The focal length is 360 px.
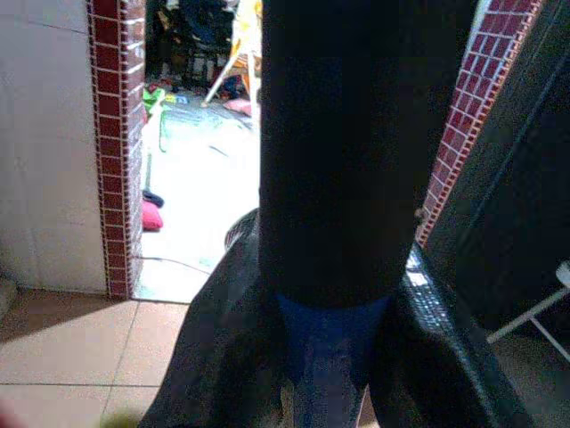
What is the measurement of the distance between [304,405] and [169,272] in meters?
1.275

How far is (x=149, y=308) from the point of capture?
111.0 cm

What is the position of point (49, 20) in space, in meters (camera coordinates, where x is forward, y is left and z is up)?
(0.732, 0.476, 0.371)

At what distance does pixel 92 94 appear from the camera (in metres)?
0.810

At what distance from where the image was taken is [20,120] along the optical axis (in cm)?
83.3

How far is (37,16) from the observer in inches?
28.64

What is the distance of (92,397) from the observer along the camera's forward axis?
33.94 inches

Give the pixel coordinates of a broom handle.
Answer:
(347, 152)

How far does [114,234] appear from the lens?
39.23 inches

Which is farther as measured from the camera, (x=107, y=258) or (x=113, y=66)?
(x=107, y=258)

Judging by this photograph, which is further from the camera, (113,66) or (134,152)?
(134,152)

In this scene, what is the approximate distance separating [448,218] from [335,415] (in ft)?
3.780

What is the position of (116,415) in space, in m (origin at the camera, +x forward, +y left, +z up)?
(0.841, 0.397, -0.487)

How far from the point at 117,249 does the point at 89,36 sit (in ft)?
1.800

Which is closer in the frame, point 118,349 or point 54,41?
point 54,41

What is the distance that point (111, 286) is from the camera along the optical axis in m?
1.095

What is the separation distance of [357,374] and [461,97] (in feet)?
3.740

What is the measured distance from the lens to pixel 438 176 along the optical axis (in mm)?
1112
